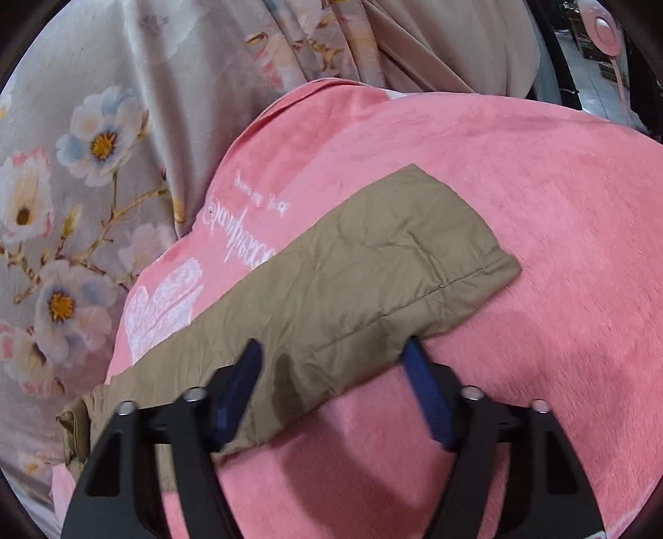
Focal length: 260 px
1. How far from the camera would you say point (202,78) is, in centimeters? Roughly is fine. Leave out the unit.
28
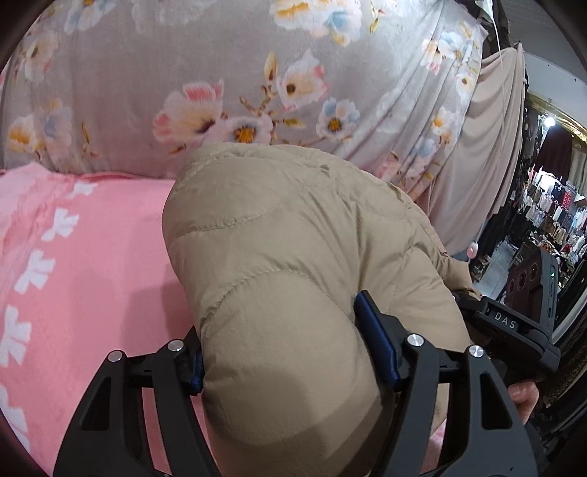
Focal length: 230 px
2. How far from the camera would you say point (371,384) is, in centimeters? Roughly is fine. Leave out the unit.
7
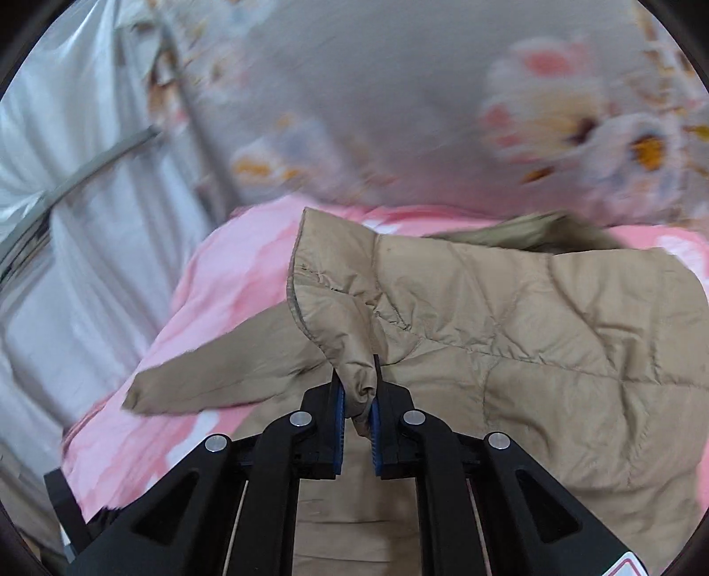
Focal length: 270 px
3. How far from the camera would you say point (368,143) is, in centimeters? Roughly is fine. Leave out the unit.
40
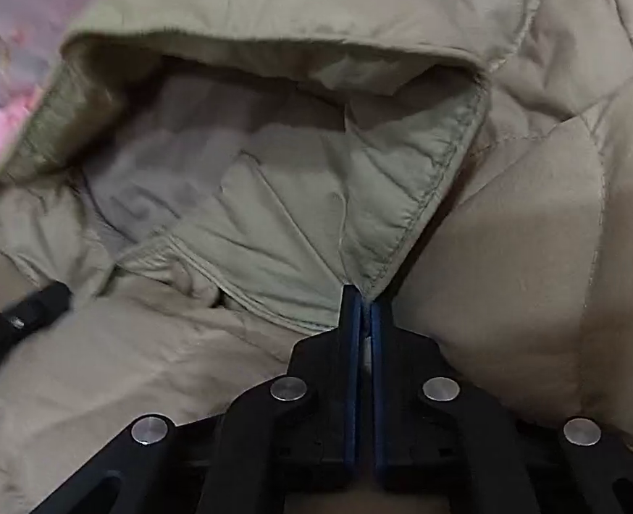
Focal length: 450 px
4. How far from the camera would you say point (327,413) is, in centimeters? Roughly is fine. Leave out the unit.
8
